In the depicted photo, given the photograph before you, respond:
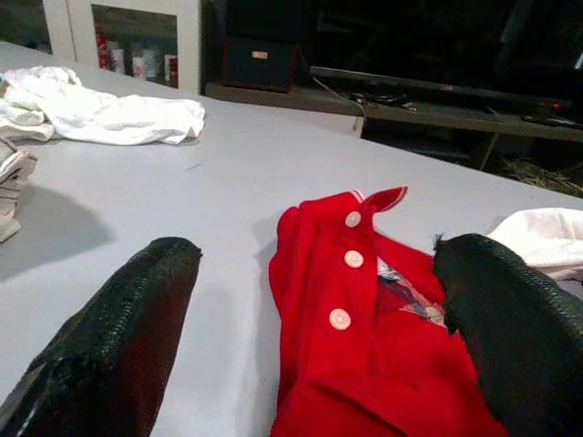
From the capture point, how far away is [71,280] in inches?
9.80

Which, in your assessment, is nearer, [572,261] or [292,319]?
[292,319]

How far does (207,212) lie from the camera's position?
0.351 metres

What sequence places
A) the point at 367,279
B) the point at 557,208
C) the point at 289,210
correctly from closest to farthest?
1. the point at 367,279
2. the point at 289,210
3. the point at 557,208

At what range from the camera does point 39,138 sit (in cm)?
43.2

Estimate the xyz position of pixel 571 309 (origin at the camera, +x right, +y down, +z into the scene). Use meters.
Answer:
(0.049, 0.017, 0.063)

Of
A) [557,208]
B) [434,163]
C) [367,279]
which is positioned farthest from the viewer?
[434,163]

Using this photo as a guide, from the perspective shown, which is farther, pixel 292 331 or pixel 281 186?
pixel 281 186

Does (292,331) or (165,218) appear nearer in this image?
(292,331)

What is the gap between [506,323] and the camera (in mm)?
73

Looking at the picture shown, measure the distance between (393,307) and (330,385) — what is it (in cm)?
7.7

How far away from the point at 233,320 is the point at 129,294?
0.179 metres

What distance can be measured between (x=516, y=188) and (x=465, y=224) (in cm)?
20.1

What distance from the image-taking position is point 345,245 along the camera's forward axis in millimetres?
238

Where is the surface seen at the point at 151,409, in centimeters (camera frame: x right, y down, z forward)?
(-2.7, 3.9, 7.2)

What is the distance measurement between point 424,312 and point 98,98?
48.3 cm

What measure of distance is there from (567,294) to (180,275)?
80 millimetres

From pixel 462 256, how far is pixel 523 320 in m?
0.024

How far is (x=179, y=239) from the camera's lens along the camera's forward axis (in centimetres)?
9.6

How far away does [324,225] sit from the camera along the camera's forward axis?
0.909ft

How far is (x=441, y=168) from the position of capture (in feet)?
1.829

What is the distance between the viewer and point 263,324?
239 mm

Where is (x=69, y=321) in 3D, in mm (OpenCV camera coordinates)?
(-39, 19, 65)
